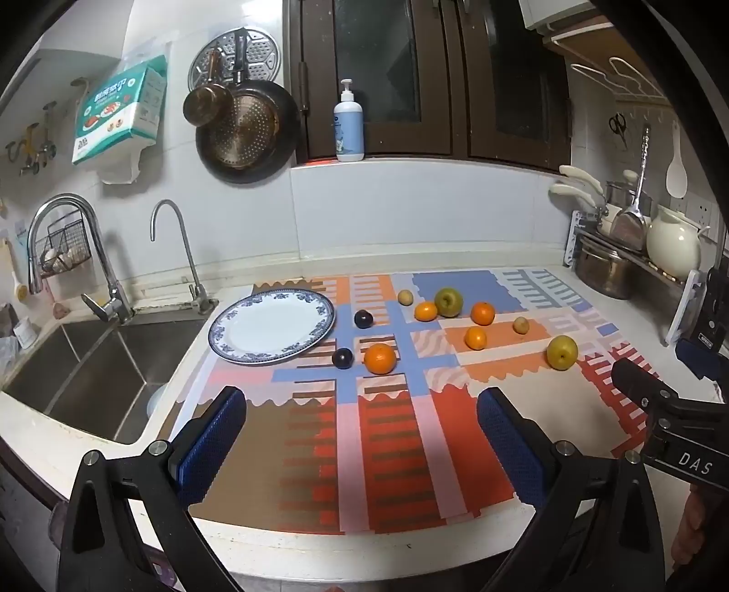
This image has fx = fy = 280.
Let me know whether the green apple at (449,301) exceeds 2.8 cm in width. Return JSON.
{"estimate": true}
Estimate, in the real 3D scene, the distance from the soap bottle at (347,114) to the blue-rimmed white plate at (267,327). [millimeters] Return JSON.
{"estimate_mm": 437}
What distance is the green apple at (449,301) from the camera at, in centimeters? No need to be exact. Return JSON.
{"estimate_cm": 43}
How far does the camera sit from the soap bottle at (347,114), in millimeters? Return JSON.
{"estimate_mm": 457}
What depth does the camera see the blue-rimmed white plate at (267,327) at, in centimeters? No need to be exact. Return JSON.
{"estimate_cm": 45}
